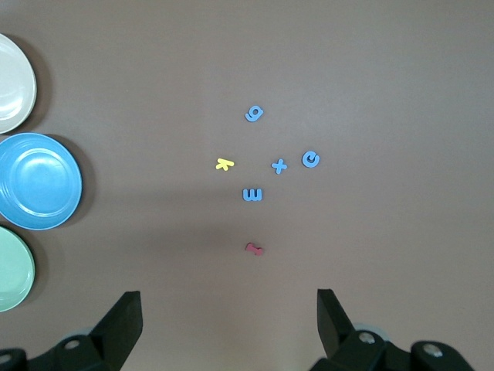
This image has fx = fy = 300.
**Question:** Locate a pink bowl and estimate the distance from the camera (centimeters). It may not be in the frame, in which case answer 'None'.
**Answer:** None

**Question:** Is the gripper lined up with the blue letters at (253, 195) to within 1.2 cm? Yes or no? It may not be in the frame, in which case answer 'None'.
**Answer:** No.

